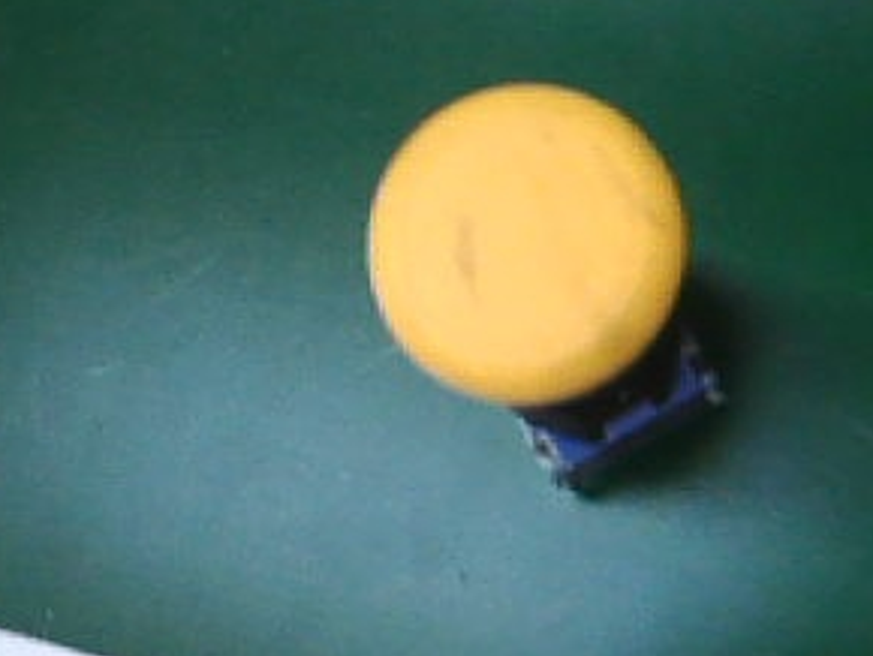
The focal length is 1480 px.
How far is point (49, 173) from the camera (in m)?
0.260
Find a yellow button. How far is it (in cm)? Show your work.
Position in the image: (528, 215)
Edge pixels: (413, 356), (639, 131)
Size in pixels = √((639 − 413)² + (356 − 131)²) = 319 px
Physical size ≈ 3.7 cm
Distance = focal length × physical size ÷ size in pixels = 1480 × 3.7 ÷ 319 = 17.2 cm
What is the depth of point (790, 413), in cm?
24.1
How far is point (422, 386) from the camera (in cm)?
24.8
